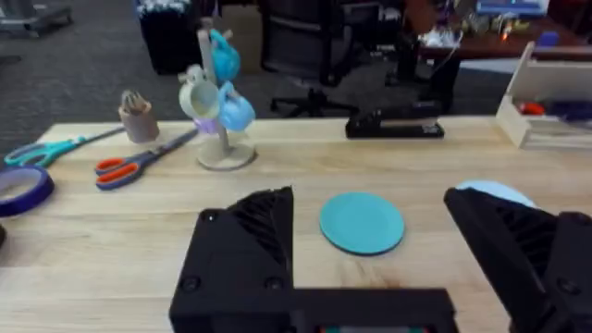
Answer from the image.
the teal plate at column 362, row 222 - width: 12 centimetres.
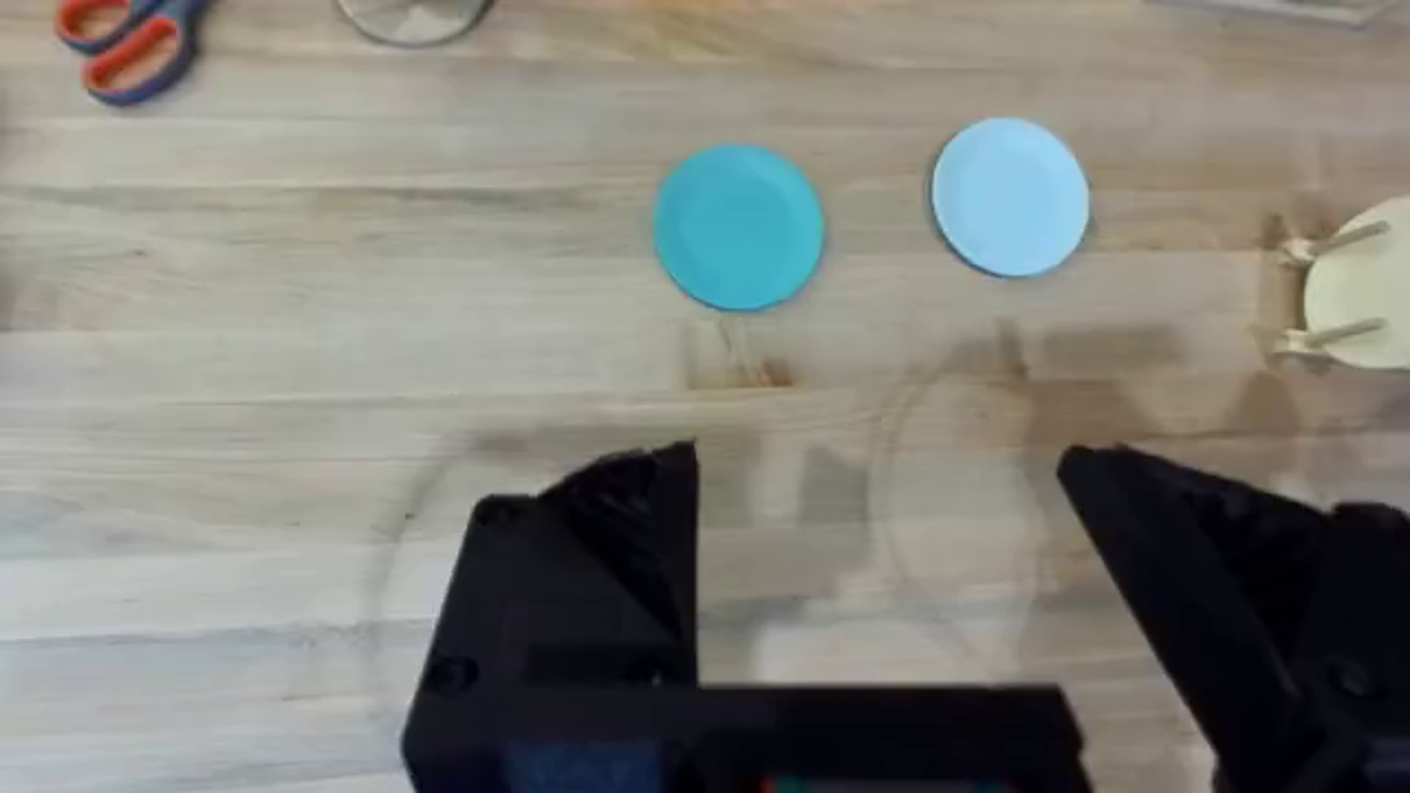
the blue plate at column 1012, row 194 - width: 12 centimetres.
